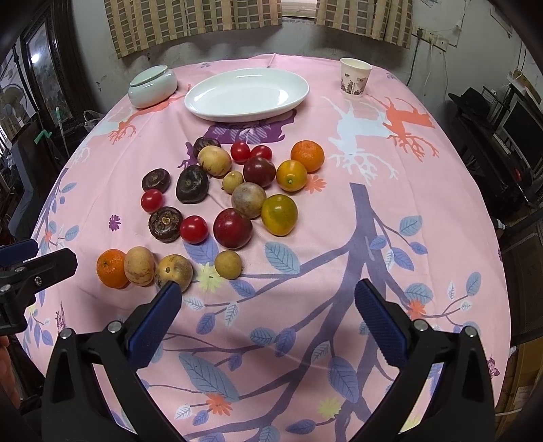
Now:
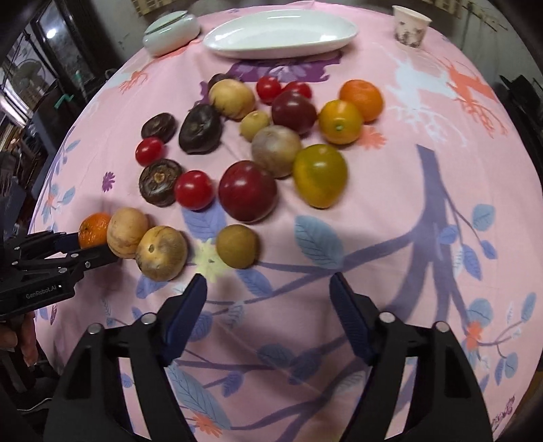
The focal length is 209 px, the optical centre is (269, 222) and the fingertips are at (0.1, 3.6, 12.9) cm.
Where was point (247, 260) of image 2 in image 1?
[236, 274]
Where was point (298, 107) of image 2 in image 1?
[262, 168]
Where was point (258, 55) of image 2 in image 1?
[229, 120]
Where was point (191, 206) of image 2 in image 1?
[192, 241]
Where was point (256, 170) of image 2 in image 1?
[237, 214]
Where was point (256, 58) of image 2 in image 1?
[228, 122]
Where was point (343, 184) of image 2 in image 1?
[295, 219]
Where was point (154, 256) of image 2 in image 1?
[171, 274]
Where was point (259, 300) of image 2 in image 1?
[246, 299]
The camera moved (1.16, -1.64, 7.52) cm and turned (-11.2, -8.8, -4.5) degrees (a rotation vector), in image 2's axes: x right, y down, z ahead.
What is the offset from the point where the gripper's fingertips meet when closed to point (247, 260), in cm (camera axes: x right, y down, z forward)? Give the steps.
Same point in image 1: (236, 274)
Lens distortion: small
Without the rotation = (236, 274) rotated by (11.2, 8.8, 4.5) degrees = (267, 230)
Parallax in y = 230 − 260 = -30 px
Pixels from centre = 230 − 222 = 8 px
Depth = (focal length × move down − pixels from centre × move ahead) ÷ parallax = (209 × (-1.64) − 8 × 7.52) ÷ (-30) = (-342.76 − 60.16) ÷ (-30) = -402.92 ÷ (-30) = 13.4 cm
Right of the camera = (x − centre x) × depth ÷ focal length = (247 − 269) × 13.4 ÷ 209 = -1.4 cm
Down from the camera = (y − centre y) × depth ÷ focal length = (260 − 222) × 13.4 ÷ 209 = 2.4 cm
Offset = (right, down, depth) − fingertips = (-1.4, 2.4, 13.4) − (0.1, 3.6, 12.9) = (-1.5, -1.2, 0.5) cm
Between the fingers? maybe
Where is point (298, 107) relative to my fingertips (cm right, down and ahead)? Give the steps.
Same point in image 1: (262, 168)
Lens distortion: too large to triangulate
Depth ≈ 14.6 cm
Right of the camera ≈ 2.3 cm
Down from the camera ≈ -9.1 cm
Offset = (right, down, depth) − fingertips = (2.3, -9.1, 14.6) − (0.1, 3.6, 12.9) = (2.2, -12.7, 1.7) cm
Between the fingers? no
